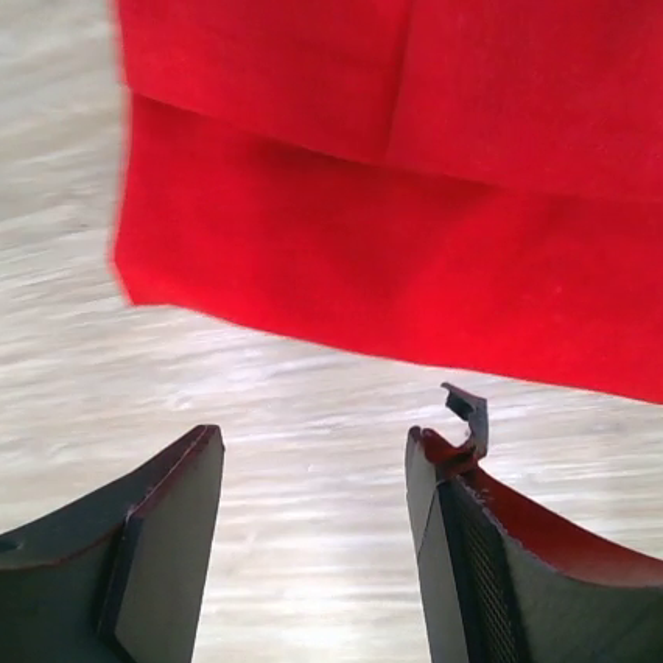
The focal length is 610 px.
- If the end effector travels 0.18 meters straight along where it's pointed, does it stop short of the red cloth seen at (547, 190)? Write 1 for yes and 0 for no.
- 0
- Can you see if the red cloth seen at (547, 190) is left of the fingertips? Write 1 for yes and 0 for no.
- 0
